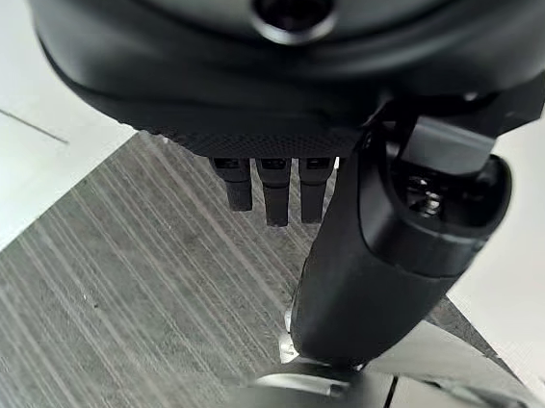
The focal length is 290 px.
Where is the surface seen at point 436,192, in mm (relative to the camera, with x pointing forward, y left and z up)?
(56, -33, 2)

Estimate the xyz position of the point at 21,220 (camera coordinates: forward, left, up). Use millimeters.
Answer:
(634, 502, -35)

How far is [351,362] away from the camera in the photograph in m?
0.102

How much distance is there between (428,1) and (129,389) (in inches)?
27.01

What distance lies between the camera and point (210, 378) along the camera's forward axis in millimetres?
531

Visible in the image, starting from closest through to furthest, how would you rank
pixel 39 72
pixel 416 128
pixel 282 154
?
pixel 416 128, pixel 282 154, pixel 39 72

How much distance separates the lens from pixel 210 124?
63mm

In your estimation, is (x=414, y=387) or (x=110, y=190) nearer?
(x=414, y=387)

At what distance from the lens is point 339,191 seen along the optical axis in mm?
67

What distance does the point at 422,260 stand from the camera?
53 millimetres

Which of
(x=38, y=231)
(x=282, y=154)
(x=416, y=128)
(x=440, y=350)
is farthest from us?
(x=38, y=231)

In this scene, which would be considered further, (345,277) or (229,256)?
(229,256)

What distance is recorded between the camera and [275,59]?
0.048 metres

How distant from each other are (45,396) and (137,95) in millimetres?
749

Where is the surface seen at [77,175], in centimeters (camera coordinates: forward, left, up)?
(67.0, 41.4, 6.0)

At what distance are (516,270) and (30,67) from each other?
2.171 ft

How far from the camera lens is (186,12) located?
4.5cm

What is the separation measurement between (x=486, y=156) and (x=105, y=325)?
67.2cm

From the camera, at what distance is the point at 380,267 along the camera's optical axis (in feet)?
0.191

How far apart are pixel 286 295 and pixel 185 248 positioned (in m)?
0.215

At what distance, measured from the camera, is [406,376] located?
104mm

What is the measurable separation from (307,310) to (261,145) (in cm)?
5.2

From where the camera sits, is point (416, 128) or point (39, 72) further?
point (39, 72)
